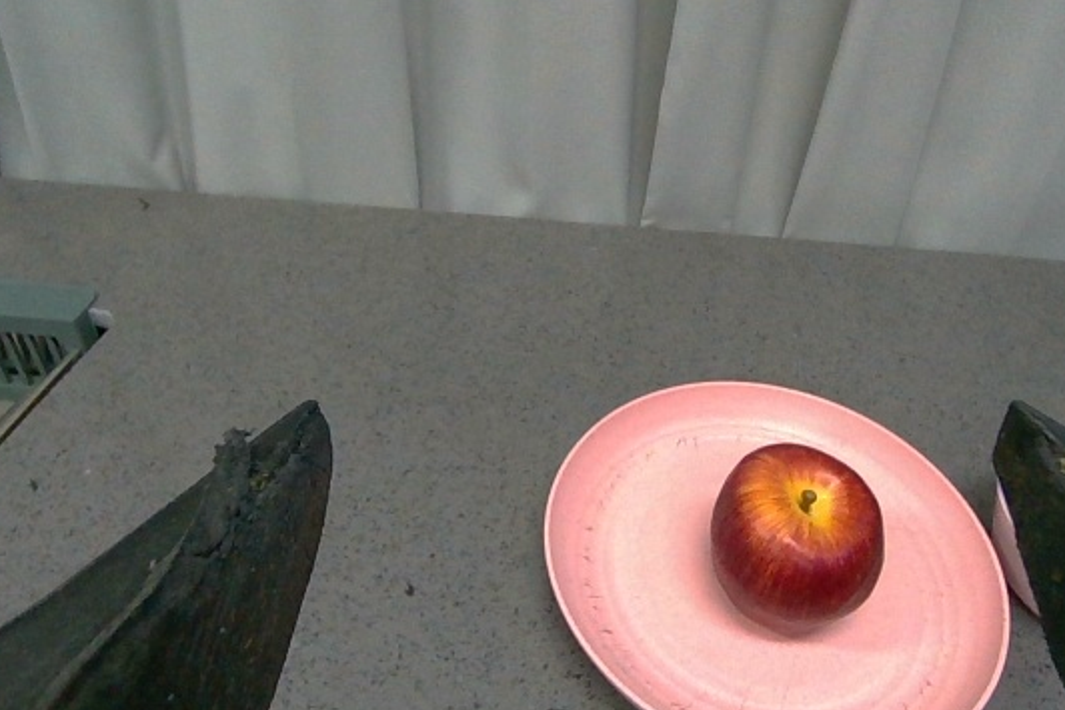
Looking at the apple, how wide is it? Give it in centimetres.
Roughly 7.6 cm.

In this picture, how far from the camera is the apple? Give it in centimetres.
Roughly 34.4 cm.

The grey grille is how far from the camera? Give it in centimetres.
Roughly 58.9 cm.

